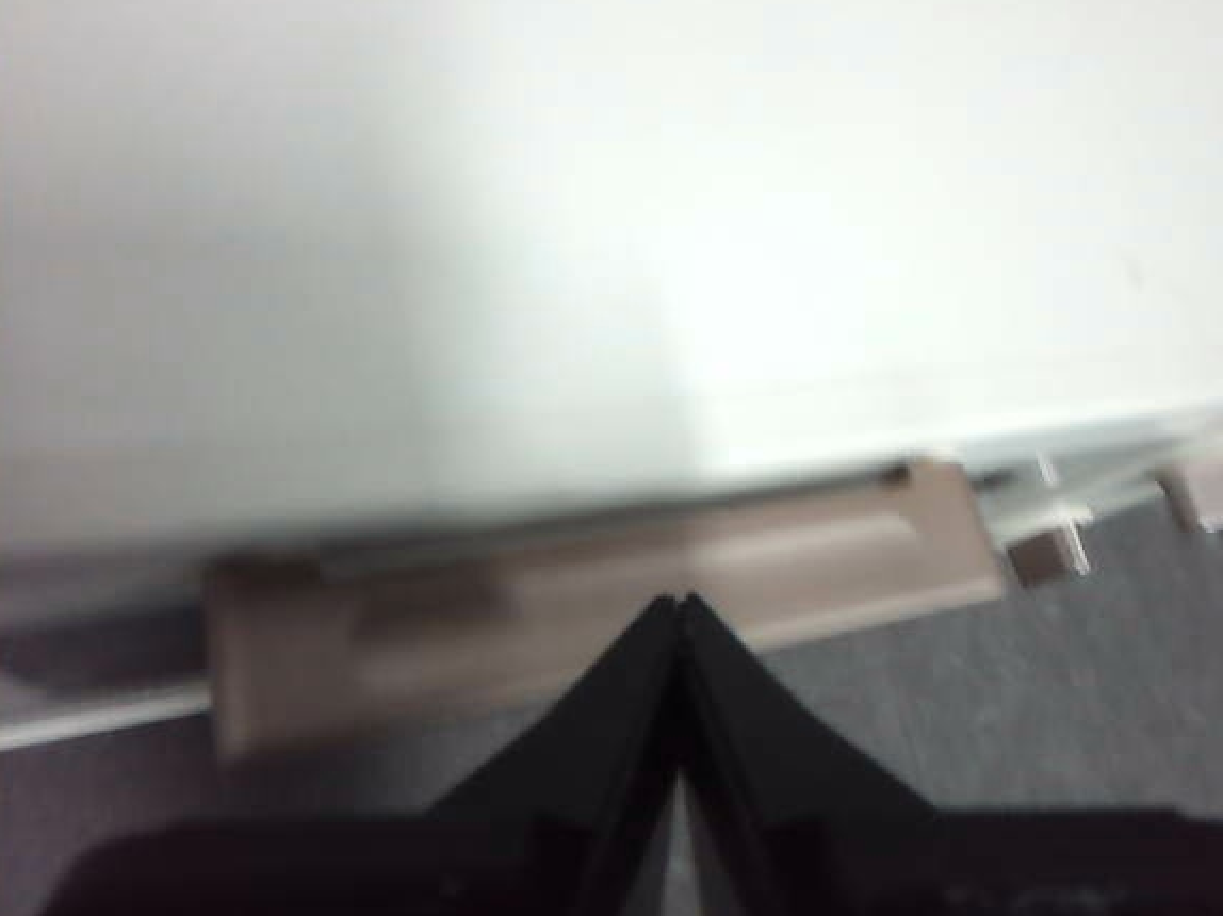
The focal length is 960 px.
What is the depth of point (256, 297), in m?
0.148
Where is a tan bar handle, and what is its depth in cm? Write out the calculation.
Location: (599, 610)
Edge pixels: (209, 660), (986, 530)
Span in the image = sqrt((986 - 209)**2 + (660 - 530)**2) = 788 px
Real span ~ 13.5 cm
Depth = focal length * real span / span in the image = 960 * 13.5 / 788 = 16.4 cm
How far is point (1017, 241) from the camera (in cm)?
20.0
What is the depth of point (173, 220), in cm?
14.9
